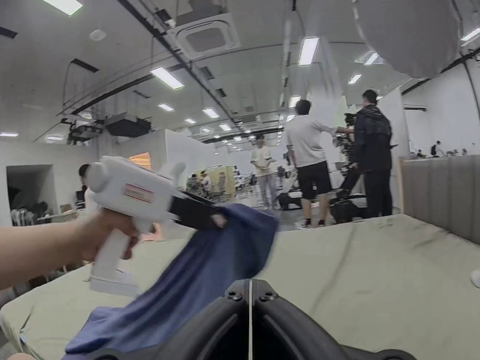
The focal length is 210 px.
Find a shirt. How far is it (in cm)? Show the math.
Pixel: (302, 132)
Opposite edges: (297, 167), (313, 119)
Size in the image = √((313 - 297)² + (167 - 119)²) = 51 px
True size ≈ 65.6 cm
Distance from the camera = focal length · true size / size in the image = 210 · 65.6 / 51 = 270.1 cm
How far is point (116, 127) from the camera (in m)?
6.065
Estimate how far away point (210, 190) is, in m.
7.637
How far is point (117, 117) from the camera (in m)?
5.759
